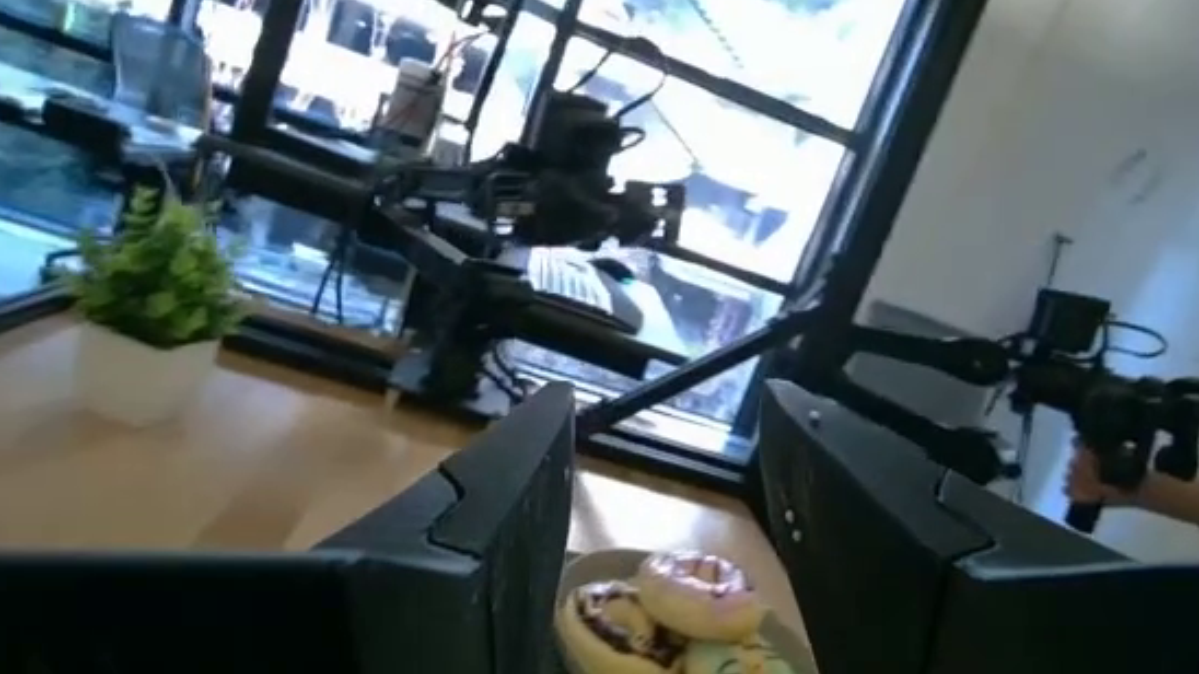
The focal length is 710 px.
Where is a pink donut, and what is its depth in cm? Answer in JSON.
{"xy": [696, 591], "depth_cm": 47.8}
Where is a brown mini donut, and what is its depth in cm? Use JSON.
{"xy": [618, 646], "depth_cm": 43.9}
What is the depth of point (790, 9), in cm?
281.0
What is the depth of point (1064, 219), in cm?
272.7
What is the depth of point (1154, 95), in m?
2.601
